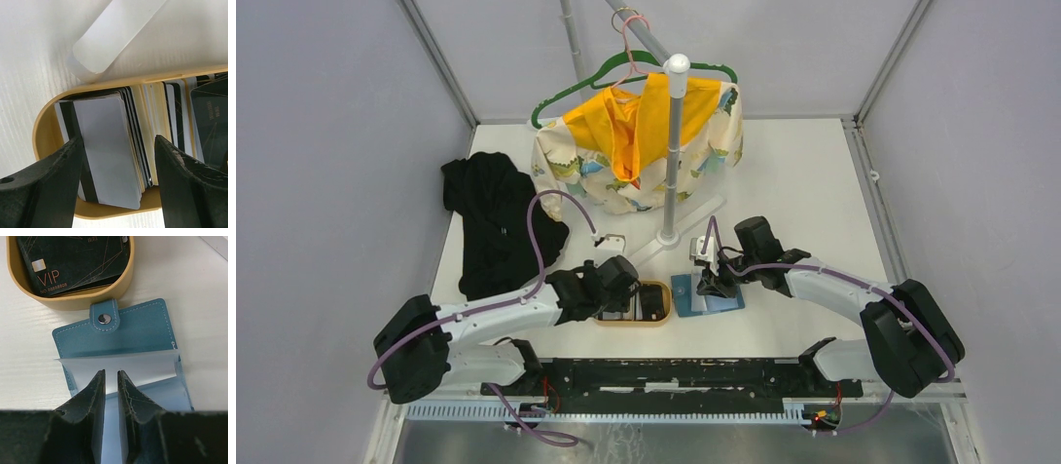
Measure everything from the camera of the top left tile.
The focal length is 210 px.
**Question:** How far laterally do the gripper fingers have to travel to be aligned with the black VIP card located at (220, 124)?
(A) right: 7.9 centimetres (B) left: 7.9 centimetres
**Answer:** A

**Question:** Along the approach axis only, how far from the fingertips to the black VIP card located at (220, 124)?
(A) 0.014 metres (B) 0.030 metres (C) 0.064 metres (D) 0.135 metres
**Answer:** A

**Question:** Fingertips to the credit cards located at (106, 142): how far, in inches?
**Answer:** 0.4 inches

